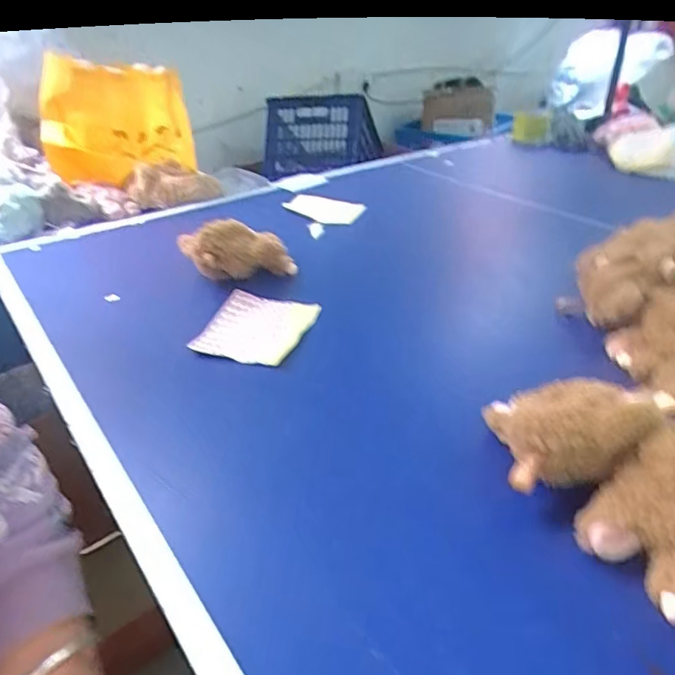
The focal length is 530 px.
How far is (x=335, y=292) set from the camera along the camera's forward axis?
820 mm

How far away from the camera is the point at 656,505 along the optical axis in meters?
0.31

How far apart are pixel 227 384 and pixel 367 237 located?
38.1 centimetres

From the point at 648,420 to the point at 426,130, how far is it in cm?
198.5

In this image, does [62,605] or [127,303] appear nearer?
[62,605]

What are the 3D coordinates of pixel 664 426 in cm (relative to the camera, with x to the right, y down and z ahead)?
(20.0, 5.5, 32.3)

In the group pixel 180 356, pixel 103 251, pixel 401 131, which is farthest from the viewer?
pixel 401 131

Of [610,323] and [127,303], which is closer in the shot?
[610,323]

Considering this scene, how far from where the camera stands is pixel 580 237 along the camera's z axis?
74.7 cm

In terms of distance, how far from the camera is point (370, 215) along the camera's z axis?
32.28 inches

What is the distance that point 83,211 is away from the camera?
81.2 cm

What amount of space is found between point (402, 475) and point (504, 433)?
26.6cm

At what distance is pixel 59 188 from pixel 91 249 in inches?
7.02

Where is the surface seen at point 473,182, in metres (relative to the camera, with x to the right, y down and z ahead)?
(0.253, -0.291, 0.985)

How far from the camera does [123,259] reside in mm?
673

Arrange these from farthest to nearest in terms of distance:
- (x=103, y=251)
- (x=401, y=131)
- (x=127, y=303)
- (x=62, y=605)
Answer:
(x=401, y=131), (x=103, y=251), (x=127, y=303), (x=62, y=605)

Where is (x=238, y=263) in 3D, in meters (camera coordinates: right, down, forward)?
(-0.113, -0.084, 0.597)

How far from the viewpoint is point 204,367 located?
1.652 feet

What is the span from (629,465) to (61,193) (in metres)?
0.82

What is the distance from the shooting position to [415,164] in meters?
1.02

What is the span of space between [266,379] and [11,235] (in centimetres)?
50.9

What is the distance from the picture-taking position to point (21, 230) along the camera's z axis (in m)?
0.76

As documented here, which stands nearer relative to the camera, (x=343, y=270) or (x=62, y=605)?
(x=62, y=605)
